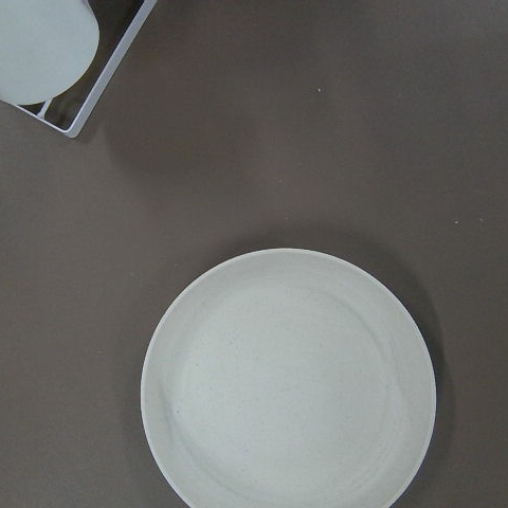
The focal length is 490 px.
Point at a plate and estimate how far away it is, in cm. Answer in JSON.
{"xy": [288, 381], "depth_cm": 36.0}
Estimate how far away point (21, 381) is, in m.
0.371
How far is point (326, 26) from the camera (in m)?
0.379
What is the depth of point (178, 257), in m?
0.373
